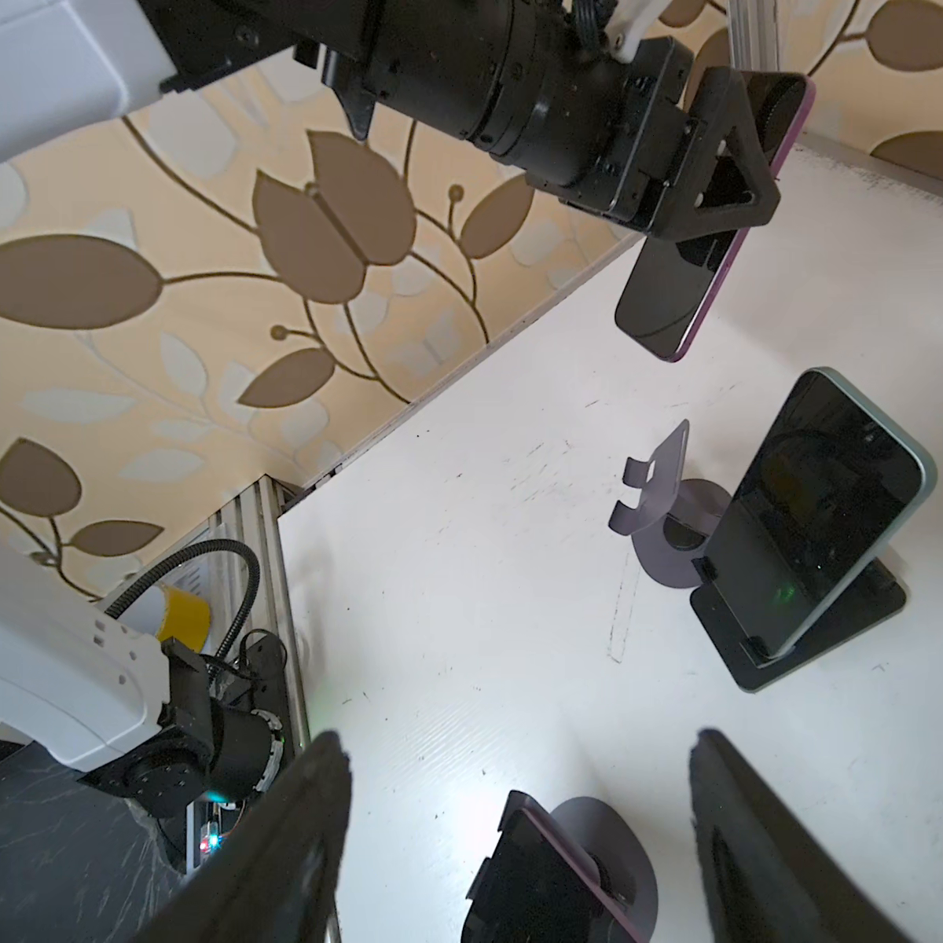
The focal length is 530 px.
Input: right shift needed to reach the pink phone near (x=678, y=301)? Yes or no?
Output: Yes.
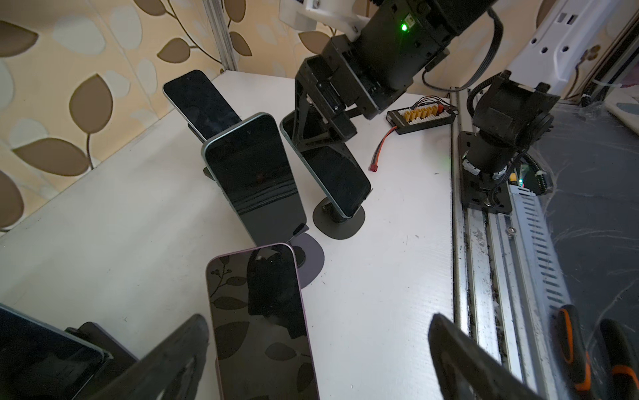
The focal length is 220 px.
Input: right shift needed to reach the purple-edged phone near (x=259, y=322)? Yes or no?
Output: No.
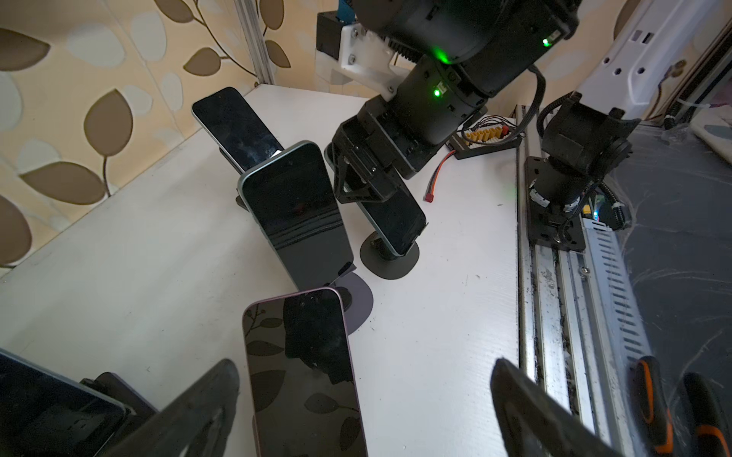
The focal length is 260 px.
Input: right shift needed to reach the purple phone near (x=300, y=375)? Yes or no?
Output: No.
